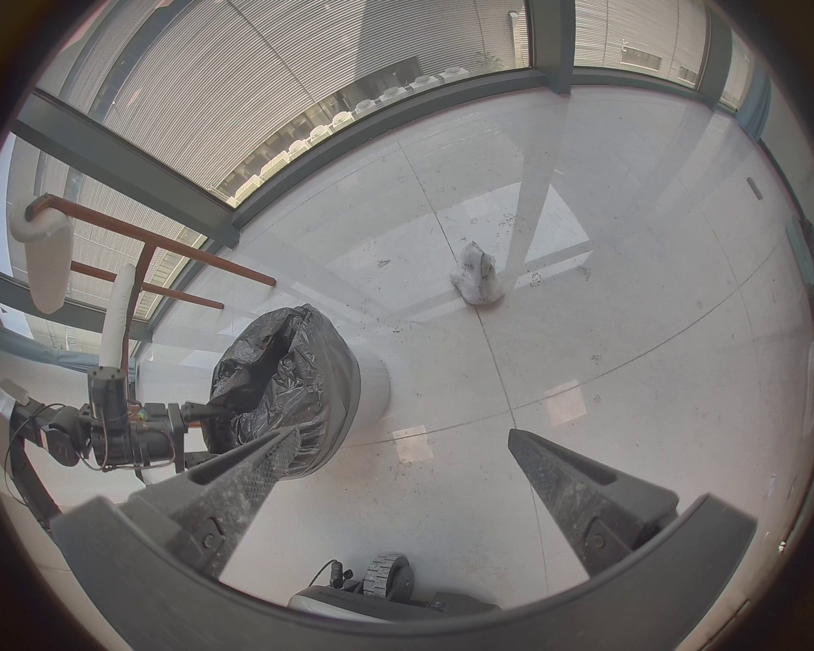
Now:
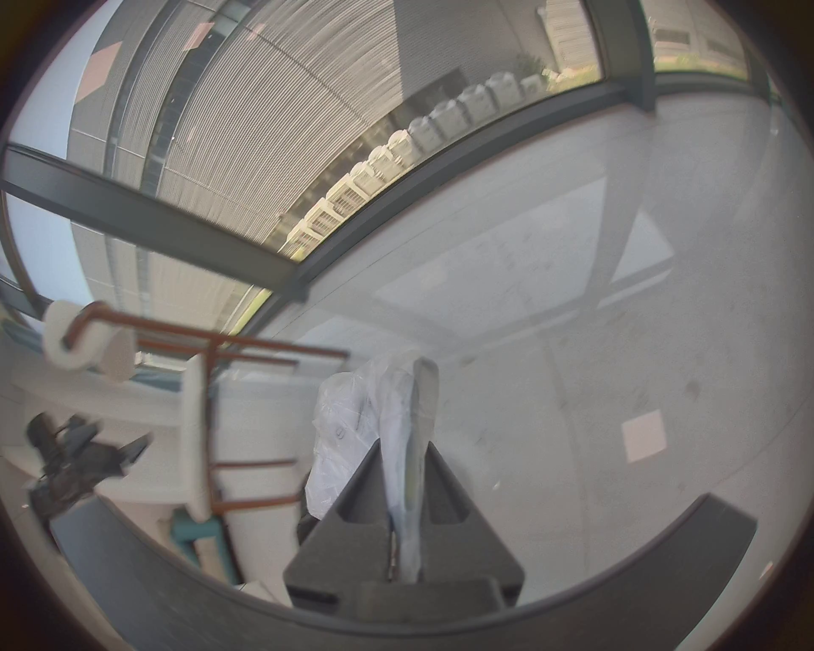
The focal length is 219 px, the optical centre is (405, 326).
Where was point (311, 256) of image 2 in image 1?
[244, 202]
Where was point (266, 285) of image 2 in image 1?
[203, 228]
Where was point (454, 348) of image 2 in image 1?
[371, 260]
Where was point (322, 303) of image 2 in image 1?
[254, 245]
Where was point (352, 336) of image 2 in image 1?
[281, 268]
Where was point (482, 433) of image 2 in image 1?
[396, 327]
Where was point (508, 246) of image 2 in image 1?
[419, 182]
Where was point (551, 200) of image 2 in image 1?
[459, 150]
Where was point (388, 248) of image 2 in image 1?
[320, 191]
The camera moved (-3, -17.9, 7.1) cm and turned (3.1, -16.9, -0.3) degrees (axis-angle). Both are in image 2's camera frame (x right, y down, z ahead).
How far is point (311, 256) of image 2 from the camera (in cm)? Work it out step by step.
Same point in image 1: (244, 202)
Lens distortion: too large to triangulate
Depth by eye ≈ 82.4 cm
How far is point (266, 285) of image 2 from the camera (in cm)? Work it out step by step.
Same point in image 1: (203, 228)
Lens distortion: too large to triangulate
Depth by eye ≈ 76.7 cm
